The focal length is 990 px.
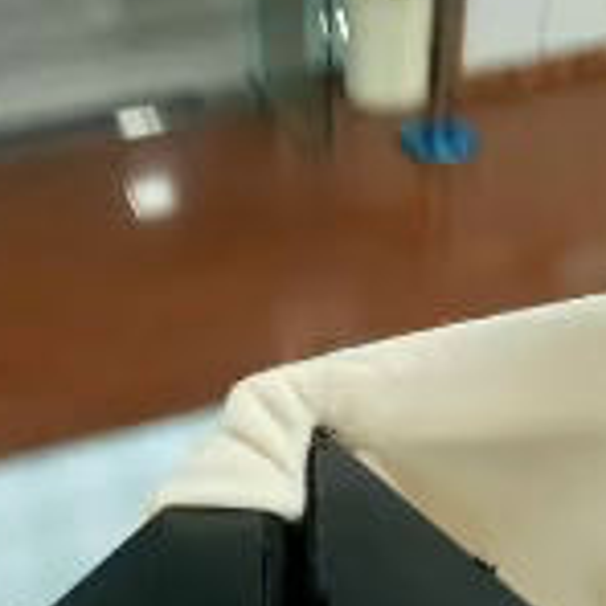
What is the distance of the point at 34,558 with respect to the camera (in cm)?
80.3

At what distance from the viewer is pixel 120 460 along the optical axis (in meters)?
0.888

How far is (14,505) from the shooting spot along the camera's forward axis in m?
0.848

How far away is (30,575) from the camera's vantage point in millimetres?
790

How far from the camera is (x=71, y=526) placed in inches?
32.65

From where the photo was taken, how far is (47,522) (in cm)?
83.3

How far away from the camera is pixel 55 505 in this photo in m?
0.847

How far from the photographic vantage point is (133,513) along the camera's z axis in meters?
0.839
